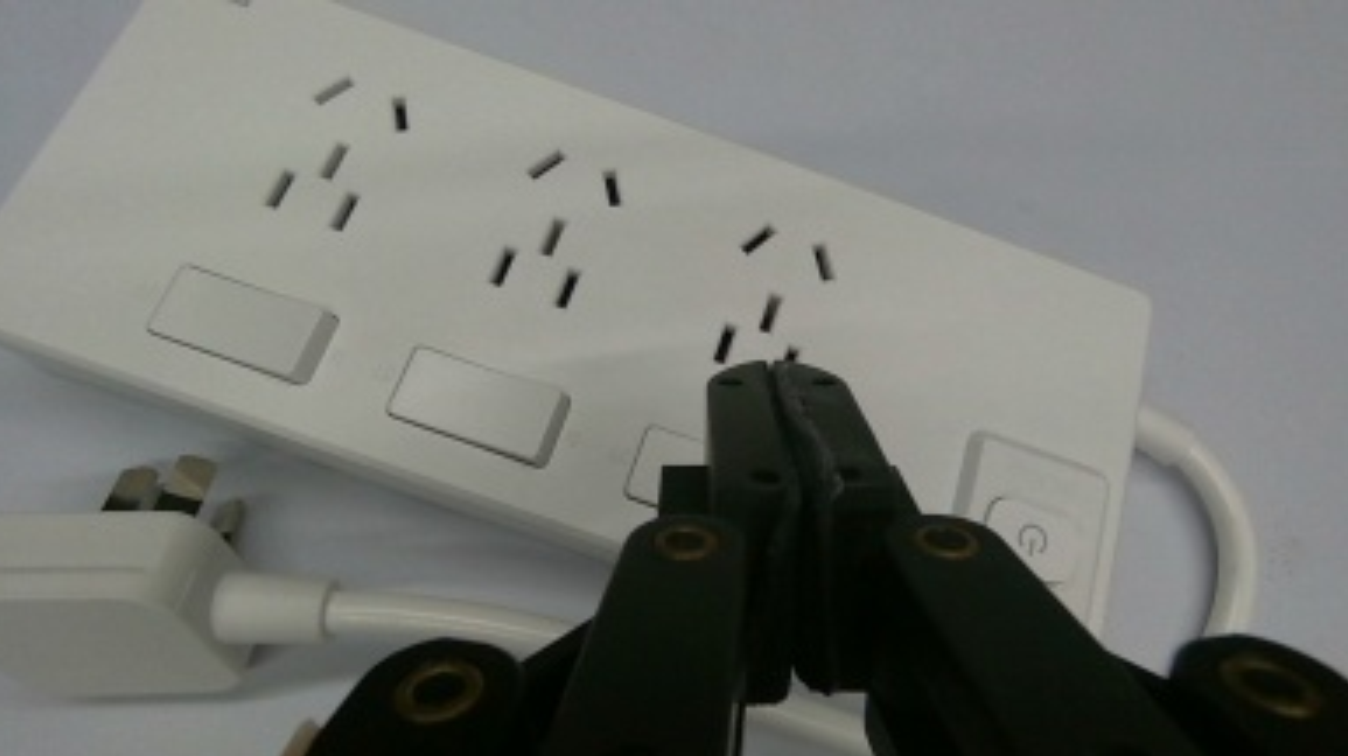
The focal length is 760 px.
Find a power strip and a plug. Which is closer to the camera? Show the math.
Power strip: pixel (344, 236), depth ≈ 14.0 cm
Plug: pixel (96, 582), depth ≈ 10.9 cm
Compare the depths: 10.9 < 14.0
Closer: plug
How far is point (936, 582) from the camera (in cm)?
6.9
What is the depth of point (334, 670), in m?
0.143
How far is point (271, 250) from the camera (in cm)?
13.8
